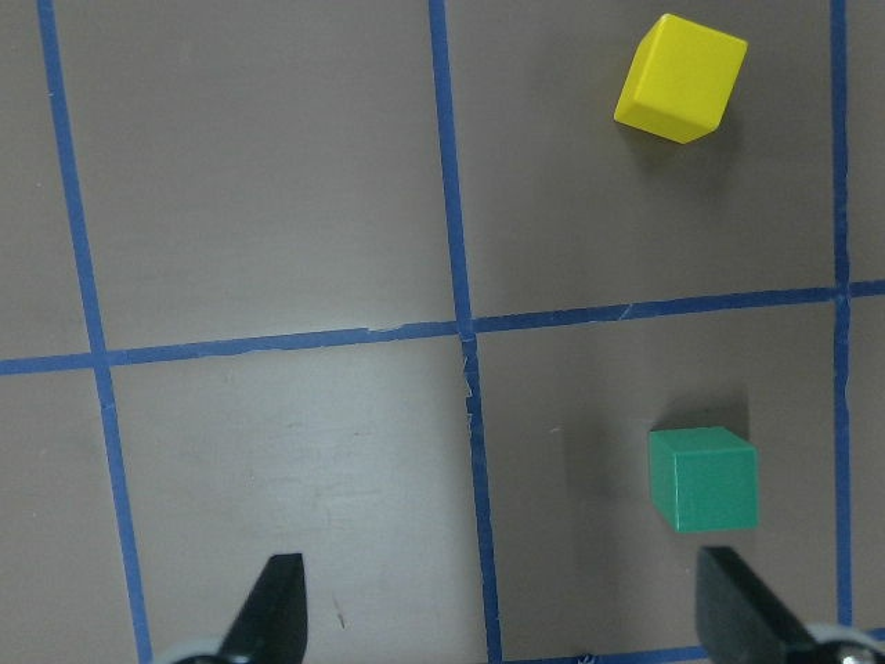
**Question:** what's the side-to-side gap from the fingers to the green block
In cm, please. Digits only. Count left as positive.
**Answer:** -13.4

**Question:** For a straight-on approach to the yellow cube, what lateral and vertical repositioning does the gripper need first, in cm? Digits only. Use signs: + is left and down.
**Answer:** (-11.5, -18.1)

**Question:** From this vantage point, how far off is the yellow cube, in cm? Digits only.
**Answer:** 34.5

